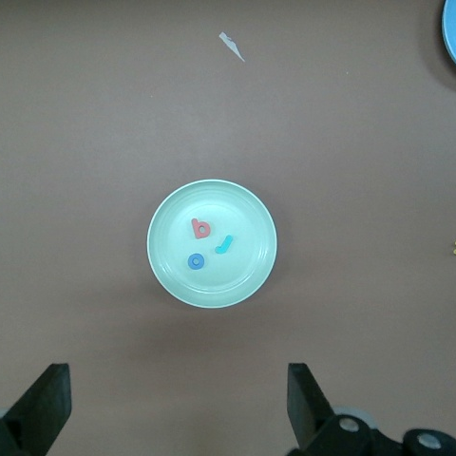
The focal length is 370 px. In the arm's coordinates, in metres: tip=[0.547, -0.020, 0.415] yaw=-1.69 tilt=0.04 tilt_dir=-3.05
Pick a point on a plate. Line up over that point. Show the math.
Plate: at (212, 233)
Going straight down, the gripper lands at: (194, 237)
Gap right in the image: about 0.029 m
Gap up in the image: about 0.005 m
Image right, in the arm's axes = (cos(yaw), sin(yaw)) = (cos(-1.69), sin(-1.69)) = (-0.119, -0.993)
Image up, in the arm's axes = (-sin(yaw), cos(yaw)) = (0.993, -0.119)
Move = gap right * image right + gap up * image up = 0.029 * (-0.119, -0.993) + 0.005 * (0.993, -0.119) = (0.002, -0.029) m
Target = tip + move = (0.547, -0.020) + (0.002, -0.029) = (0.549, -0.049) m
Length of the move = sqrt(0.002^2 + (-0.029)^2) = 0.029 m
Lined up before the move (within 0.02 m)? 0.029 >= 0.02, so no
